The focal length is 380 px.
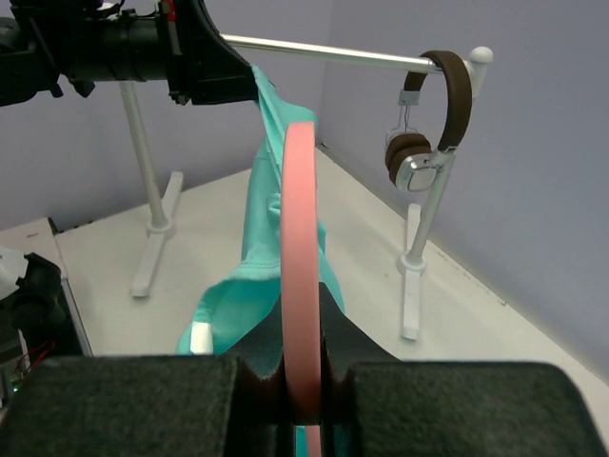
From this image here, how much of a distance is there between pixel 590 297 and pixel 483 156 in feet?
1.03

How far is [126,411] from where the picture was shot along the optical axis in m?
0.03

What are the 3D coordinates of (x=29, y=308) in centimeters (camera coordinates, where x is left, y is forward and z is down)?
(42.0, 54.9, 11.1)

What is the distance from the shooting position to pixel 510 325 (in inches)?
28.36

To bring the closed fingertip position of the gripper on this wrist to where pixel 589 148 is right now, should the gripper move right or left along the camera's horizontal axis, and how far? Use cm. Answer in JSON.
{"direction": "right", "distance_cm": 43.4}

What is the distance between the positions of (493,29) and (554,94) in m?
0.15

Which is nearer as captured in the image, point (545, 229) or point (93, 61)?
point (93, 61)

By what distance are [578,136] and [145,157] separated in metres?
0.73

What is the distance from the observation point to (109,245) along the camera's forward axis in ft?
2.58

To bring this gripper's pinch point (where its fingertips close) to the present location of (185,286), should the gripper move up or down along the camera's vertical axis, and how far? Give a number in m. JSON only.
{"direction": "down", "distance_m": 0.083}

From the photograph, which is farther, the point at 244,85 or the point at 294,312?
the point at 244,85

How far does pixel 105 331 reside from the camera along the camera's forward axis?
2.114 feet

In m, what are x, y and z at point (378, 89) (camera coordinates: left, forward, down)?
(-0.157, 0.885, -0.345)

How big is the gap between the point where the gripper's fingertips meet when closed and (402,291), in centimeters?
64.4

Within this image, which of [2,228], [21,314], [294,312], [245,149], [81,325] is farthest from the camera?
[245,149]

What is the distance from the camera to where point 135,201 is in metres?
0.92

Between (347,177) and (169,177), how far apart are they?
0.46 meters

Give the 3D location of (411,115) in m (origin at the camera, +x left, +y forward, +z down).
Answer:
(-0.222, 0.832, -0.265)

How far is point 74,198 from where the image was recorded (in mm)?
824

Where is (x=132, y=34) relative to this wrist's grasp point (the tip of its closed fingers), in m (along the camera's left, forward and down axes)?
(0.166, 0.197, -0.205)

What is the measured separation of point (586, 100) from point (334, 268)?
0.51 m

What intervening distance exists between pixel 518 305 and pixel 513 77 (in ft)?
1.43

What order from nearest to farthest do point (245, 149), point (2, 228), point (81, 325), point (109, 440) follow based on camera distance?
point (109, 440), point (81, 325), point (2, 228), point (245, 149)

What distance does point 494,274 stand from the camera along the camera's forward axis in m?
0.80

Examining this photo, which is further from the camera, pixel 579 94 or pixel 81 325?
pixel 81 325

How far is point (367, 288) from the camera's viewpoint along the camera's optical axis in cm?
75.9

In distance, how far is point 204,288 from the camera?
0.72m
